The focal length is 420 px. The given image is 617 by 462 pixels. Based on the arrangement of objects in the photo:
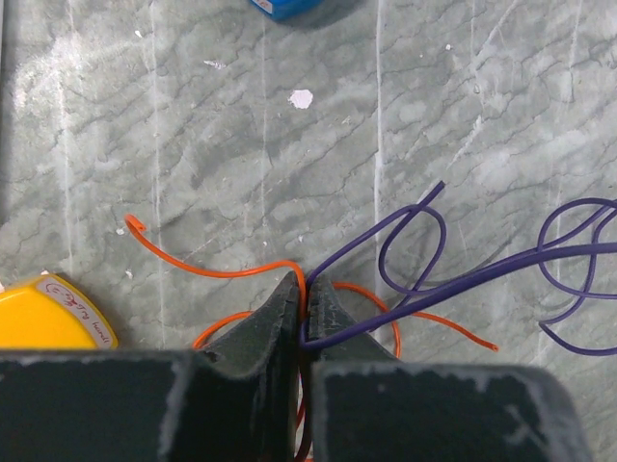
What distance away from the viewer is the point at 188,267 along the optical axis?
14.8 cm

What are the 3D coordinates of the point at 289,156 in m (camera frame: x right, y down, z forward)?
(-0.006, -0.026, 0.145)

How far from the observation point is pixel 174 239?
145mm

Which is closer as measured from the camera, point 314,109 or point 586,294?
point 314,109

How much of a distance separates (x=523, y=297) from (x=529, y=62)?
0.301 ft

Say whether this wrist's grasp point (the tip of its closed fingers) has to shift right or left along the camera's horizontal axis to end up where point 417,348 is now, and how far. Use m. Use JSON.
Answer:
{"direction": "right", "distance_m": 0.044}

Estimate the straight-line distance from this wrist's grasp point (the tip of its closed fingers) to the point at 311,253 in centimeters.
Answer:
1.1

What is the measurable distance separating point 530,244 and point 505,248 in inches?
0.44

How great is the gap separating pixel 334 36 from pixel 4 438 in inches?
5.47

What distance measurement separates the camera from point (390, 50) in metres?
0.143

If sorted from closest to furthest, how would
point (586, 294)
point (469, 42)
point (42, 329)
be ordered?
point (42, 329) → point (469, 42) → point (586, 294)

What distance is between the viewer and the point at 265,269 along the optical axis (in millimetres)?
151

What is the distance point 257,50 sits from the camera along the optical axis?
13.8 centimetres

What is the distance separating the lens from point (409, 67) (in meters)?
0.145

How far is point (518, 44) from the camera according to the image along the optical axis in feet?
0.485

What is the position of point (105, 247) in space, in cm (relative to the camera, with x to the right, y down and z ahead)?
(-6.9, 0.6, 14.3)

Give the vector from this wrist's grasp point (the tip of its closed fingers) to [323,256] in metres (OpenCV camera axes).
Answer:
(0.005, -0.009, 0.004)

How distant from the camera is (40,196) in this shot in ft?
0.452

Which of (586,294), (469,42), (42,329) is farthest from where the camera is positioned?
(586,294)

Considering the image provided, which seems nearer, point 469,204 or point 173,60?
point 173,60

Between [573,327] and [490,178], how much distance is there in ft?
0.254

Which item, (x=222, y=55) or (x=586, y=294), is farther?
(x=586, y=294)

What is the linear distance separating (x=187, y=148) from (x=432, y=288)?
0.103 meters

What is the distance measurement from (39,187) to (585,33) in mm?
200

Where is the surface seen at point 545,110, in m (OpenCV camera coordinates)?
(0.090, -0.046, 0.153)

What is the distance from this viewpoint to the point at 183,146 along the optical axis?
0.140 metres

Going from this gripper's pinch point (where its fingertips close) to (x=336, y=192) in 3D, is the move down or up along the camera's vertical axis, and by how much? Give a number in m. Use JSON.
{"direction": "up", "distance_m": 0.032}
